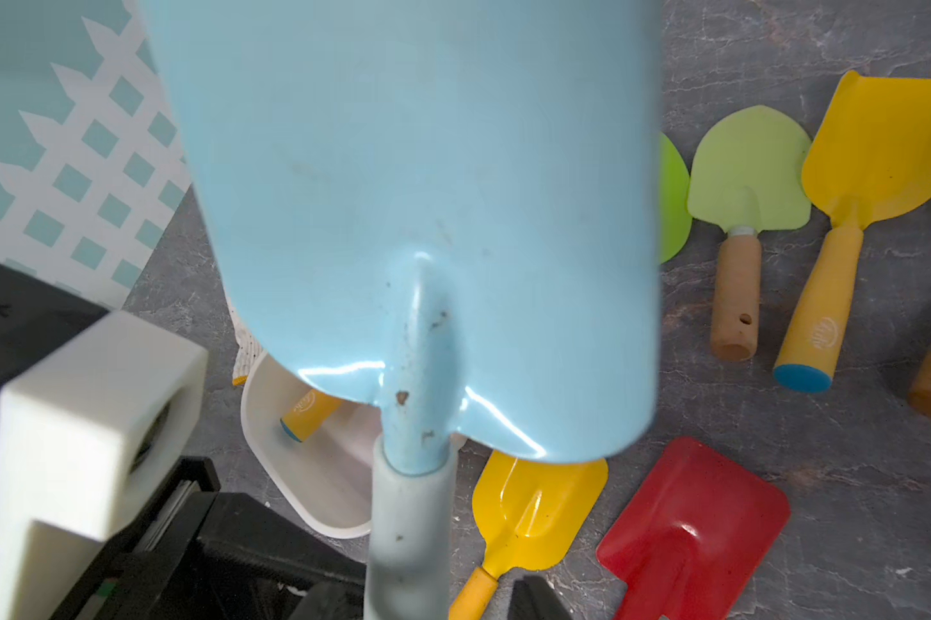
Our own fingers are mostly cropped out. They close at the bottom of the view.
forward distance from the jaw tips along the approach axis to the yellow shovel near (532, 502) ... 16 cm
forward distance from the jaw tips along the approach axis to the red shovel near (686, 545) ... 12 cm
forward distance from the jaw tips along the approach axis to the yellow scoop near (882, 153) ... 24 cm
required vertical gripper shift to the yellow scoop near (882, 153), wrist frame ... 8 cm up
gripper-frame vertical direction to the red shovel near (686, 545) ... down
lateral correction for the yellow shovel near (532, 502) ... right
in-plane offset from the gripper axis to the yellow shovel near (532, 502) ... 7 cm right, 11 cm down
